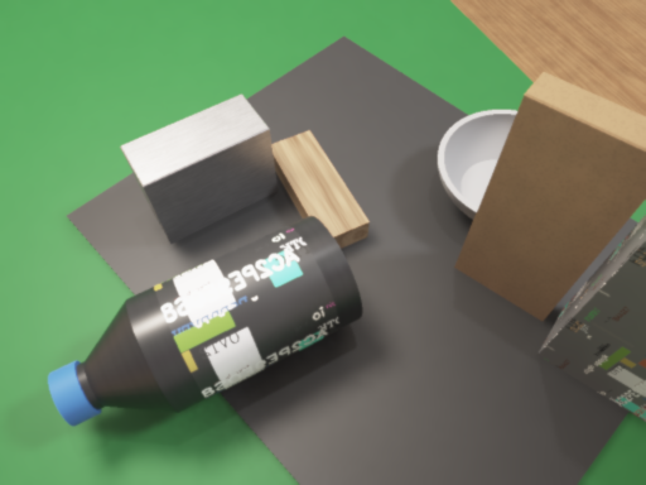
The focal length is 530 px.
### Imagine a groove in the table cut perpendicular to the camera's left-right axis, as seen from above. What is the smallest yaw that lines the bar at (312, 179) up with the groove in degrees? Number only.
25

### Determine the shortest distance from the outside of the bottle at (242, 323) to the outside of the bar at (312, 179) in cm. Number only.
0.8

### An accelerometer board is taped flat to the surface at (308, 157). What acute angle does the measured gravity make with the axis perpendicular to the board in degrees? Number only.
0

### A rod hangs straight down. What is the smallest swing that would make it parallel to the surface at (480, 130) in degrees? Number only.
26

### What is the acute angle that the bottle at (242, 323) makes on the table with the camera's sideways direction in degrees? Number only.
29

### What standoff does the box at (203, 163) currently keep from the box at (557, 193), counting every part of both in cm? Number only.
13.5

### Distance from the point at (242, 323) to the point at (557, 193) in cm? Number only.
16.3

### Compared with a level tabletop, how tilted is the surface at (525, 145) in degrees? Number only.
90

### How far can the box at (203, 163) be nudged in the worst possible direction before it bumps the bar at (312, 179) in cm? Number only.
0.6

